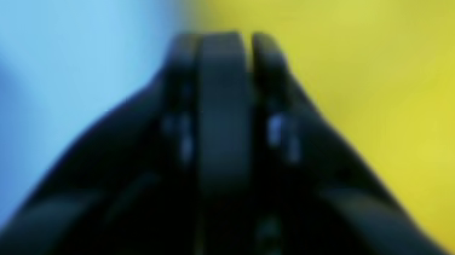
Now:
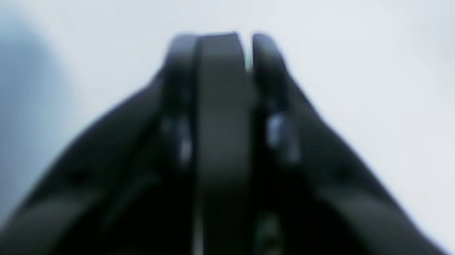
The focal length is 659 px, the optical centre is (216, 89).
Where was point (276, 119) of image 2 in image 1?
on the gripper
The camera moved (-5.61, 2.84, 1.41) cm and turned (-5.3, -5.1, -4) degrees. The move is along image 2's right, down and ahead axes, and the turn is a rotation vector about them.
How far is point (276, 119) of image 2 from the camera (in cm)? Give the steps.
In image 1: it moves with the camera, so can't triangulate
Estimated depth ≈ 9.6 cm
